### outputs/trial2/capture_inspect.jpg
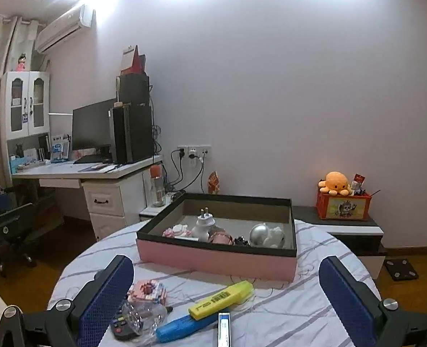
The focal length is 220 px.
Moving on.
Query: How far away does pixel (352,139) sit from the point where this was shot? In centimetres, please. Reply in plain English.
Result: Approximately 124.8 cm.
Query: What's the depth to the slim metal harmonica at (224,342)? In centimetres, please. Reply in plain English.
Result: Somewhere near 19.2 cm.
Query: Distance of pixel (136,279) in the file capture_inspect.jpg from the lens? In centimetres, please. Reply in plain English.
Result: 32.7 cm.
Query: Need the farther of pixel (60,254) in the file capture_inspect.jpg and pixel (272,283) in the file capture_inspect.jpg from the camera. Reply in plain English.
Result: It would be pixel (60,254) in the file capture_inspect.jpg.
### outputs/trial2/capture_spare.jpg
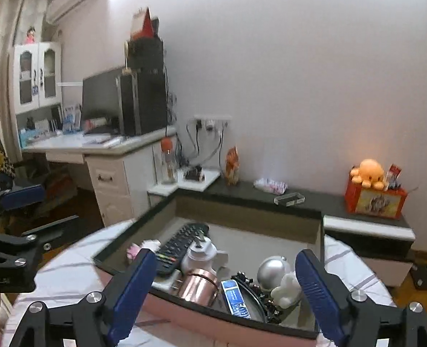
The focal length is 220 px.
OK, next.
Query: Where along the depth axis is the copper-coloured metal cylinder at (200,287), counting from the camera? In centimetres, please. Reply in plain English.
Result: Close to 22.7 cm.
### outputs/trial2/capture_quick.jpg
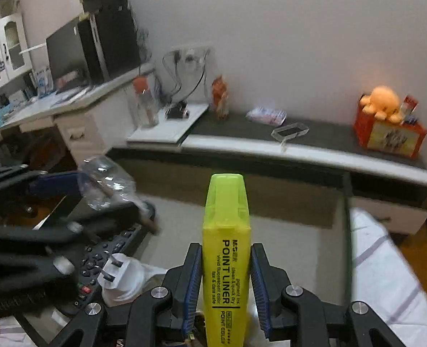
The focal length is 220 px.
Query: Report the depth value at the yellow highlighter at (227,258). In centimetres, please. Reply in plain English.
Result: Depth: 10.6 cm.
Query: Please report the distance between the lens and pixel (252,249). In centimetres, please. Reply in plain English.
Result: That's 11.0 cm.
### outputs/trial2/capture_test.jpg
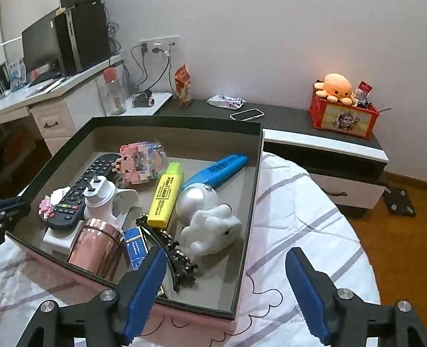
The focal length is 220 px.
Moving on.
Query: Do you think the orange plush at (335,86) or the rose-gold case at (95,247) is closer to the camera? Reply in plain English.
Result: The rose-gold case.
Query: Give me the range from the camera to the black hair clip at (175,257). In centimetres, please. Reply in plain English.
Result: It's 19.2 cm away.
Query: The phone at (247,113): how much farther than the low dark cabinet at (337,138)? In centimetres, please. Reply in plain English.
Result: The phone at (247,113) is farther by 15.9 cm.
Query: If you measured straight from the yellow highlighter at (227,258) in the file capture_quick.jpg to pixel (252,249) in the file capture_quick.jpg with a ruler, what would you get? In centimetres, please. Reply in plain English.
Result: They're about 1.5 cm apart.
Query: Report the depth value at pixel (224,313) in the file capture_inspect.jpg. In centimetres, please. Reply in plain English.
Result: 23.8 cm or so.
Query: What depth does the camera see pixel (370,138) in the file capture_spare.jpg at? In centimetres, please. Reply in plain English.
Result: Roughly 101.7 cm.
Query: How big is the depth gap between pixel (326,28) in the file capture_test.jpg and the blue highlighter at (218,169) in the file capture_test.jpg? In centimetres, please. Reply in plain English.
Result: Depth difference is 55.6 cm.
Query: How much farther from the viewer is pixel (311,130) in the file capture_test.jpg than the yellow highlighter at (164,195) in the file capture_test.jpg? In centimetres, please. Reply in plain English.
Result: 74.6 cm farther.
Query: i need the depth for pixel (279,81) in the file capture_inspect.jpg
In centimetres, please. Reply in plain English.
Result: 130.0 cm.
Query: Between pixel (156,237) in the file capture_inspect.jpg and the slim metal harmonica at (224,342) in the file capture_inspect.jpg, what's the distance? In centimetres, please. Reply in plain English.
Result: 22.0 cm
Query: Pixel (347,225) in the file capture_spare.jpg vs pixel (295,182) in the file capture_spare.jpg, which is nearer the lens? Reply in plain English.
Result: Pixel (347,225) in the file capture_spare.jpg, it seems.
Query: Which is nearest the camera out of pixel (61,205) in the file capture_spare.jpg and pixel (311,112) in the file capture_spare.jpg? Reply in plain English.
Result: I'd say pixel (311,112) in the file capture_spare.jpg.
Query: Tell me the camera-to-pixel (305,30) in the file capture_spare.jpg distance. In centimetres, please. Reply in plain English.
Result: 96.3 cm or so.
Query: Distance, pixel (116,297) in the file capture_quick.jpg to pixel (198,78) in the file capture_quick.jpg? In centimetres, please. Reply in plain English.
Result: They're about 116.7 cm apart.
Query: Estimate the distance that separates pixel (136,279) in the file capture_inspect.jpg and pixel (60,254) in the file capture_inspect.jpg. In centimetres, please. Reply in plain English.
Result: Close to 180.7 cm.
